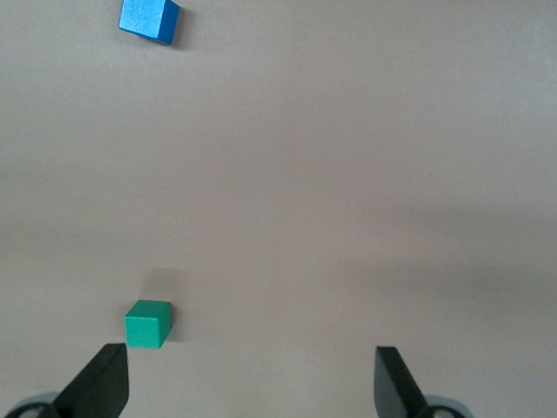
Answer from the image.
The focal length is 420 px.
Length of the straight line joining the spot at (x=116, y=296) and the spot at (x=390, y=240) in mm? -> It comes to 410 mm.
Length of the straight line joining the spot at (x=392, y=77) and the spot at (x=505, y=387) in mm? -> It comes to 485 mm.
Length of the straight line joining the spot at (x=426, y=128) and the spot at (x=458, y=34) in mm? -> It comes to 118 mm.
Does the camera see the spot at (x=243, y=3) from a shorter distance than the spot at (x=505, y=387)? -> yes
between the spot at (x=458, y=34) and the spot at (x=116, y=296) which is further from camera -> The spot at (x=116, y=296) sits farther back.
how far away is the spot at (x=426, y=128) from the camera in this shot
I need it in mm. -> The camera is 536 mm from the spot at (x=426, y=128).
